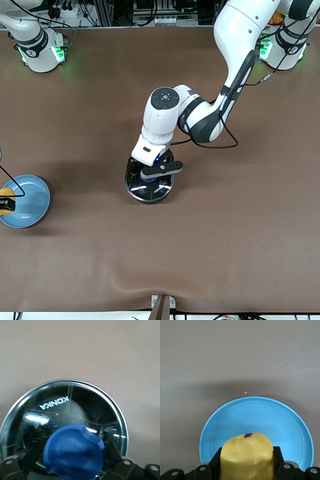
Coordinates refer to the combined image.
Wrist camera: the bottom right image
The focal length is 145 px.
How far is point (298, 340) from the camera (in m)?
0.241
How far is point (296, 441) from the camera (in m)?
0.252
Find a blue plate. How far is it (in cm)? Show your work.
Pixel: (288, 423)
Edge pixels: (204, 427), (311, 436)
Size in pixels = √((311 − 204)² + (436 − 427)²) = 107 px
Actual size ≈ 17.8 cm
Depth = focal length × actual size / size in pixels = 145 × 17.8 / 107 = 24.1 cm
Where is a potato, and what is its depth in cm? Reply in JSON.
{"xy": [246, 460], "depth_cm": 12.0}
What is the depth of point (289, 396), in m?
0.253
